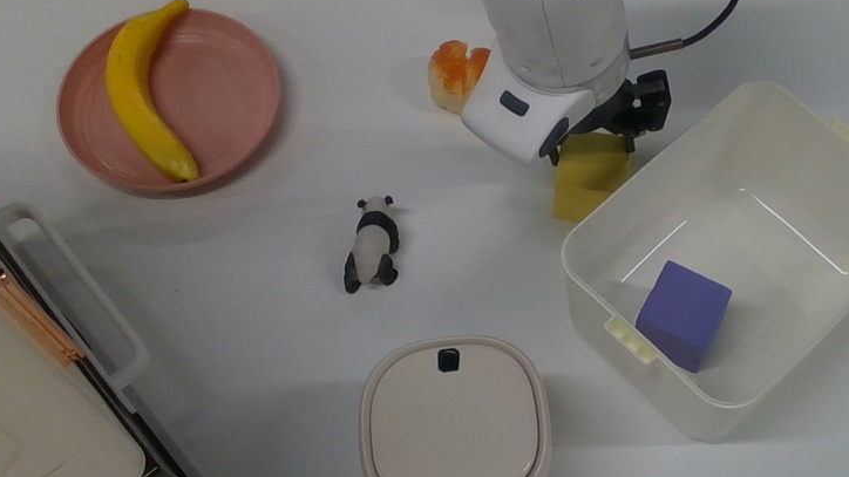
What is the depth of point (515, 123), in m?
0.713
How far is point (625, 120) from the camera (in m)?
0.852
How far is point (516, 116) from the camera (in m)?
0.713
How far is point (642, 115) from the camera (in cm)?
86.9
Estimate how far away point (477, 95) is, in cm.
72.1
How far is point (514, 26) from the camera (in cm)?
62.4
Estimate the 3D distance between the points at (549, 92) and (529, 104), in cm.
1.7
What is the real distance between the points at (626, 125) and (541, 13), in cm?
25.9
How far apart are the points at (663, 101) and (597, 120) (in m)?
0.070
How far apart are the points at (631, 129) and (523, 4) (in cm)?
28.0
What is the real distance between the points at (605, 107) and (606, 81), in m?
0.055
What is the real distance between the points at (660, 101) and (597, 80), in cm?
12.9
